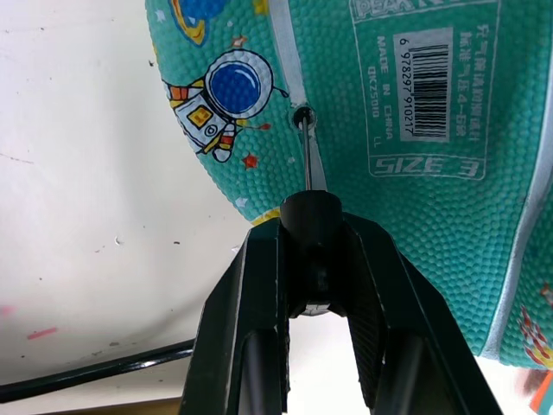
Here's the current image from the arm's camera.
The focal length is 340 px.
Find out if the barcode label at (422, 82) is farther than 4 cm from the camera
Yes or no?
yes
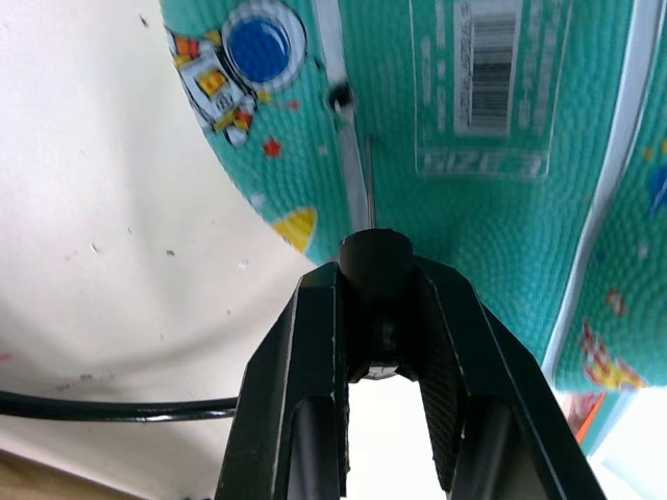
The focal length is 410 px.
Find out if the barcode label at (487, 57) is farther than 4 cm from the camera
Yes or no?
yes
